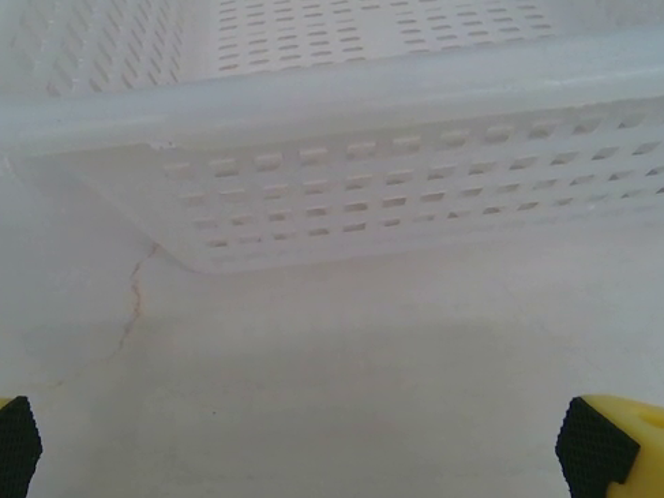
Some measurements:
the white basket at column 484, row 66 side relative to gripper (left/right) = right
Image vertical correction to aim the fingers at the white basket = up
